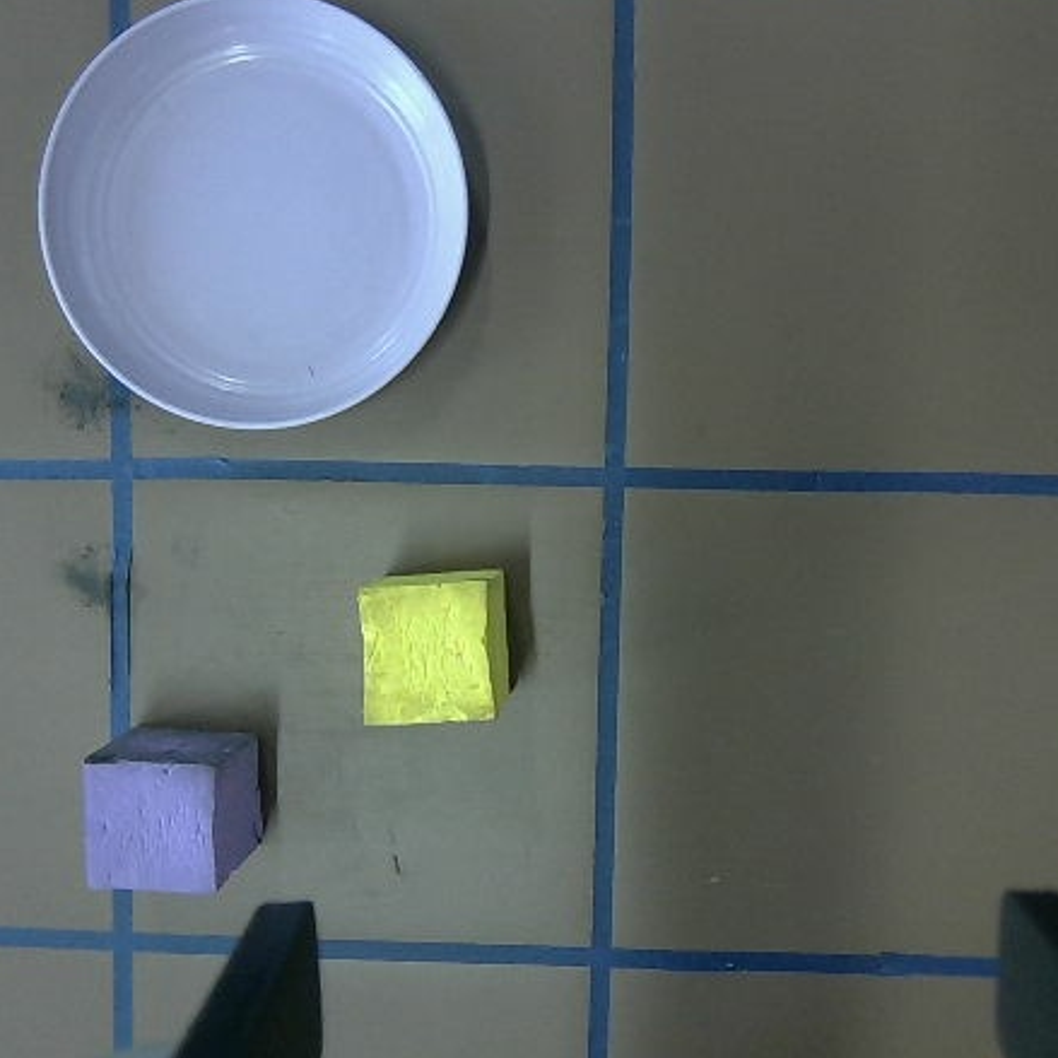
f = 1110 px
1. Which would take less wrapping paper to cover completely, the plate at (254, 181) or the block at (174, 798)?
the block
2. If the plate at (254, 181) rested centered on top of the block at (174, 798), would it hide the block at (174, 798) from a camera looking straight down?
yes
